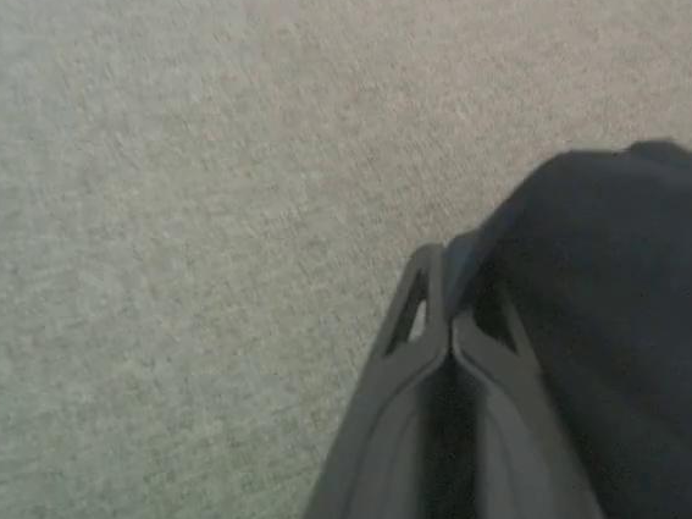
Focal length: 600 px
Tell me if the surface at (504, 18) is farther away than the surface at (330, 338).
yes
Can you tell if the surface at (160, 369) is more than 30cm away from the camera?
no
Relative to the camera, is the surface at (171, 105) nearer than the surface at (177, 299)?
no
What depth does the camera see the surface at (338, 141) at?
Its depth is about 19.8cm.
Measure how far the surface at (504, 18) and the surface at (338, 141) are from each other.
It's about 9.8cm.
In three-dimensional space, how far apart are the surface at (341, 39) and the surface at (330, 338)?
I'd say 12.0cm.
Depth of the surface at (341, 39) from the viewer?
The camera is 22.5cm from the surface at (341, 39).
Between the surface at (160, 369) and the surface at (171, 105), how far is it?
They're about 9.0cm apart.
